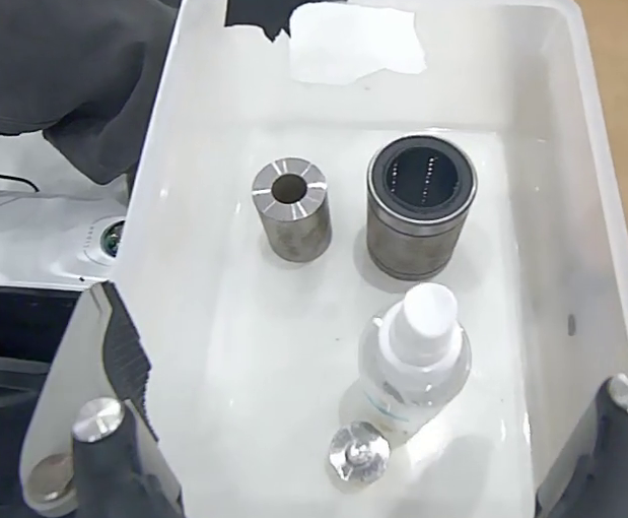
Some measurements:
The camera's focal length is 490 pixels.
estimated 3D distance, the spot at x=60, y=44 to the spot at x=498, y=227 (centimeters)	46.6
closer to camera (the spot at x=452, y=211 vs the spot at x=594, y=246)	spot at x=594, y=246
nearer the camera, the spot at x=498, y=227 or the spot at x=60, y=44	spot at x=498, y=227
